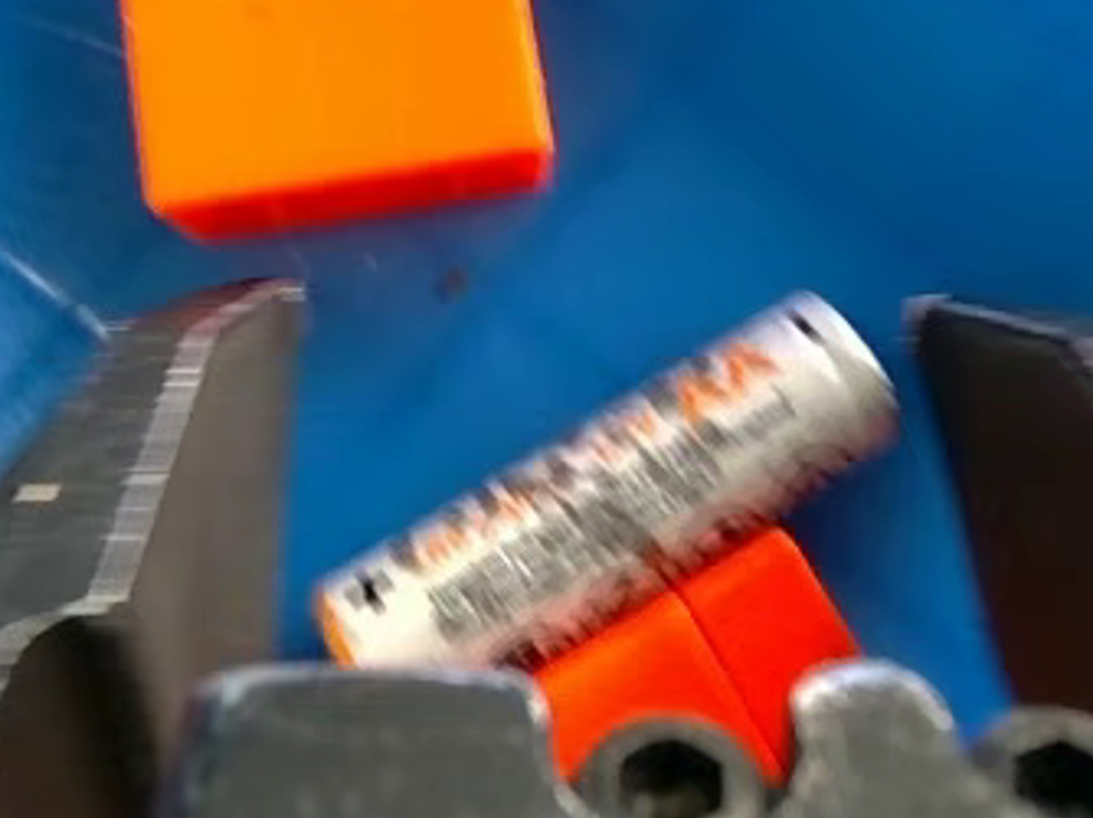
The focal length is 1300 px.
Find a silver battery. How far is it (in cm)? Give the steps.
Position in the image: (705, 453)
Opposite edges: (567, 443), (657, 592)
Apparent span = √((657 − 567)² + (592 − 443)²) = 174 px
Real span ≈ 1.5 cm
Depth = focal length × real span ÷ apparent span = 1300 × 1.5 ÷ 174 = 11.2 cm
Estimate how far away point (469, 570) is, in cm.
11.3
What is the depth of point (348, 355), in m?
0.126
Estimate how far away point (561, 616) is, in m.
0.111
